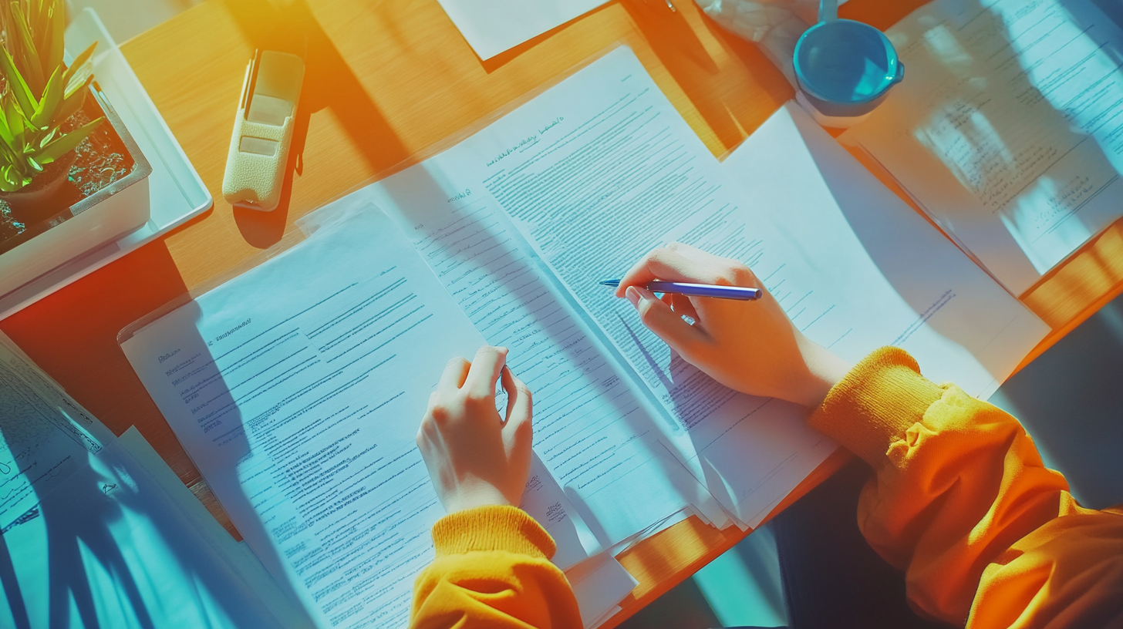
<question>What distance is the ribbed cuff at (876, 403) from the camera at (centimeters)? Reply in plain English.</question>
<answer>Maybe 61.1 cm.</answer>
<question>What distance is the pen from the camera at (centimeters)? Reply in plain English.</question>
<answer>Maybe 60.8 cm.</answer>
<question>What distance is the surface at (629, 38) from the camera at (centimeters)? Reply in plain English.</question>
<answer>Maybe 75.2 cm.</answer>
